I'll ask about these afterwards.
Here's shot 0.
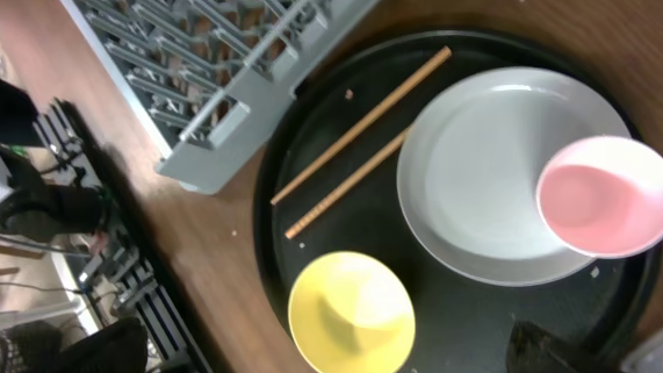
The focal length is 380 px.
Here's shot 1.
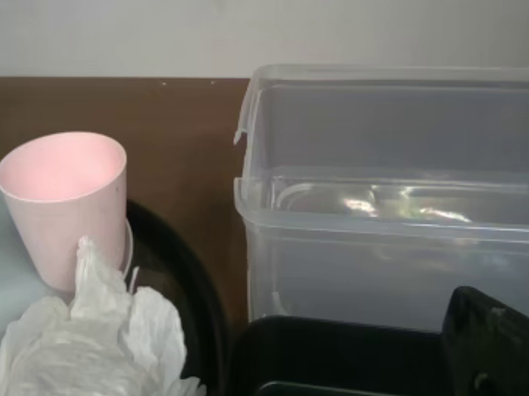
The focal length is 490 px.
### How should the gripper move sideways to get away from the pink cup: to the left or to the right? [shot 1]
right

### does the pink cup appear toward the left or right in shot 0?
right

